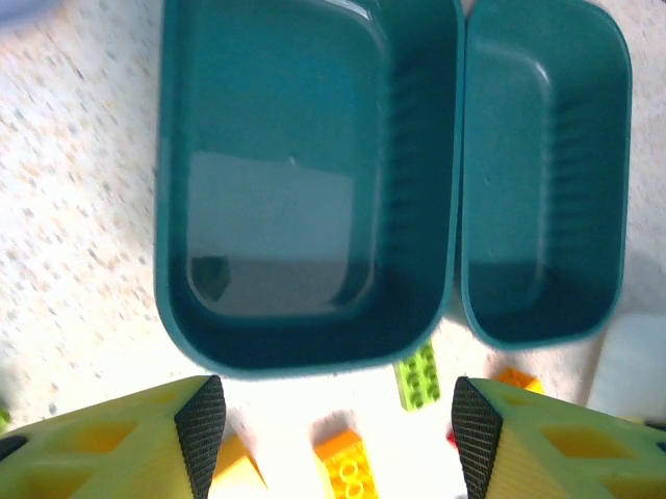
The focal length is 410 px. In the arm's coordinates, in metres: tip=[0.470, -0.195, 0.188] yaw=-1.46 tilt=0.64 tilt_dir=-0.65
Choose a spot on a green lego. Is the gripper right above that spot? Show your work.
Green lego: pixel (417, 371)
Spot straight below the gripper: (213, 298)
Error right in the image ≈ 0.148 m
Error up in the image ≈ -0.064 m
Image right, in the arm's axes = (cos(yaw), sin(yaw)) = (cos(-1.46), sin(-1.46)) = (0.111, -0.994)
Image up, in the arm's axes = (-sin(yaw), cos(yaw)) = (0.994, 0.111)
Move = error right · image right + error up · image up = 0.148 · (0.111, -0.994) + (-0.064) · (0.994, 0.111) = (-0.047, -0.154) m
Goal = tip + move = (0.470, -0.195) + (-0.047, -0.154) = (0.423, -0.349) m
Distance to move = √((-0.047)² + (-0.154)²) = 0.161 m
Lined up (within 0.02 m)? 0.161 ≥ 0.02, so no
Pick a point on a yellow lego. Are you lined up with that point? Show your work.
Yellow lego: pixel (343, 456)
Spot straight below the gripper: (213, 298)
Error right in the image ≈ 0.080 m
Error up in the image ≈ -0.110 m
Image right, in the arm's axes = (cos(yaw), sin(yaw)) = (cos(-1.46), sin(-1.46)) = (0.111, -0.994)
Image up, in the arm's axes = (-sin(yaw), cos(yaw)) = (0.994, 0.111)
Move = error right · image right + error up · image up = 0.080 · (0.111, -0.994) + (-0.110) · (0.994, 0.111) = (-0.100, -0.092) m
Goal = tip + move = (0.470, -0.195) + (-0.100, -0.092) = (0.370, -0.287) m
Distance to move = √((-0.100)² + (-0.092)²) = 0.136 m
Lined up (within 0.02 m)? 0.136 ≥ 0.02, so no
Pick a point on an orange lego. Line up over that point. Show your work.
Orange lego: pixel (516, 376)
Spot straight below the gripper: (213, 298)
Error right in the image ≈ 0.247 m
Error up in the image ≈ -0.082 m
Image right, in the arm's axes = (cos(yaw), sin(yaw)) = (cos(-1.46), sin(-1.46)) = (0.111, -0.994)
Image up, in the arm's axes = (-sin(yaw), cos(yaw)) = (0.994, 0.111)
Move = error right · image right + error up · image up = 0.247 · (0.111, -0.994) + (-0.082) · (0.994, 0.111) = (-0.054, -0.255) m
Goal = tip + move = (0.470, -0.195) + (-0.054, -0.255) = (0.416, -0.450) m
Distance to move = √((-0.054)² + (-0.255)²) = 0.261 m
Already lined up (within 0.02 m)? 0.261 ≥ 0.02, so no
